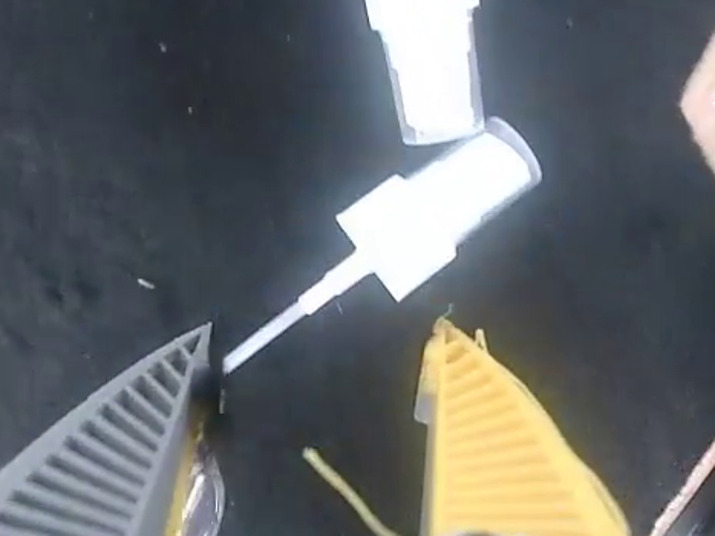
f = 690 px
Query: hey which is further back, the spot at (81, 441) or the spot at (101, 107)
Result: the spot at (101, 107)
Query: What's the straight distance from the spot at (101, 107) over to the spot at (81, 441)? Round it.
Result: 9 cm
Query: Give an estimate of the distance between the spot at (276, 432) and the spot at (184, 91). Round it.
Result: 9 cm
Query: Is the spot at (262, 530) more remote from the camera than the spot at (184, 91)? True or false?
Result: true
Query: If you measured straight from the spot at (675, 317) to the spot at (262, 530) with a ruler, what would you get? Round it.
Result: 12 cm
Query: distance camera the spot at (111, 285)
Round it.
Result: 17 cm
